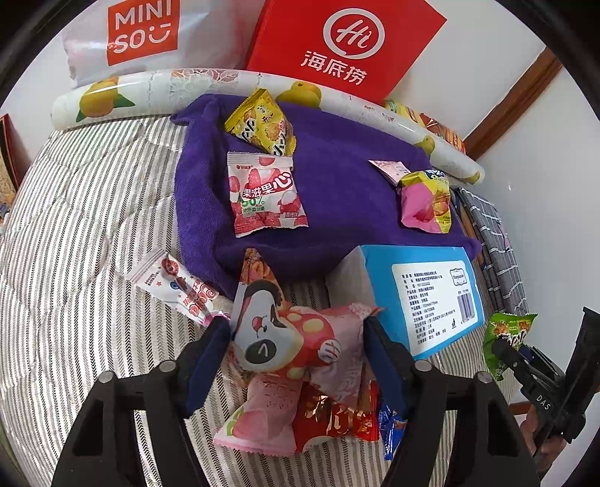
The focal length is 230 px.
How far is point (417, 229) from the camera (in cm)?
25.6
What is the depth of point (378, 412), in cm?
13.3
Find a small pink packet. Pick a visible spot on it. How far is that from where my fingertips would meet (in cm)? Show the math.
Where the fingertips would meet: at (295, 320), depth ≈ 13.1 cm
Small pink packet: at (263, 195), depth ≈ 17.8 cm
Ahead = object depth − fingertip depth = 17.8 − 13.1 = 4.7 cm
Right of the fingertips ≈ -2.6 cm
Down from the fingertips ≈ -8.7 cm
Distance = √(ahead² + right² + down²) = √(4.7² + (-2.6)² + (-8.7)²) = 10.2 cm
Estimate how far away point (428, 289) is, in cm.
15.0
